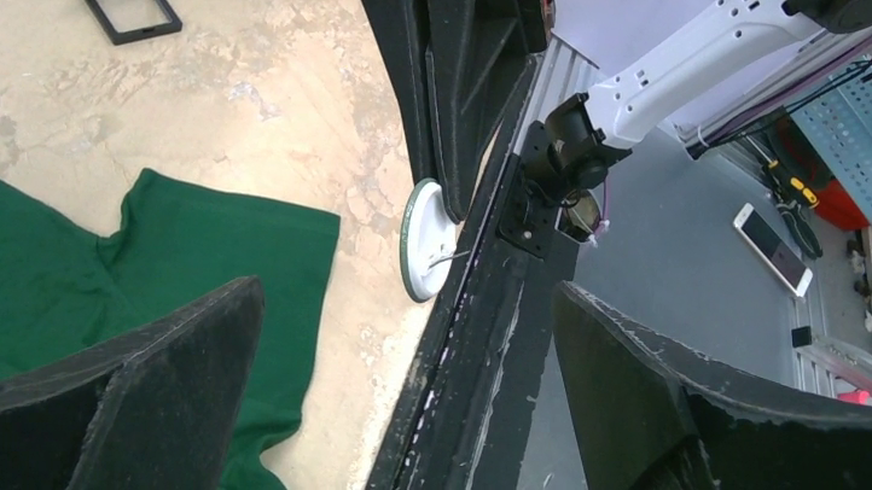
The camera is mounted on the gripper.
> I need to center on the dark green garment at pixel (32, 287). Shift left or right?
Left, that's it.
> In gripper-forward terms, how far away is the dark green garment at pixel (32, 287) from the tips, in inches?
About 5.2 inches along the axis.
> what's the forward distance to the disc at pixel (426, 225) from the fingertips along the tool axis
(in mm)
Roughly 31 millimeters.
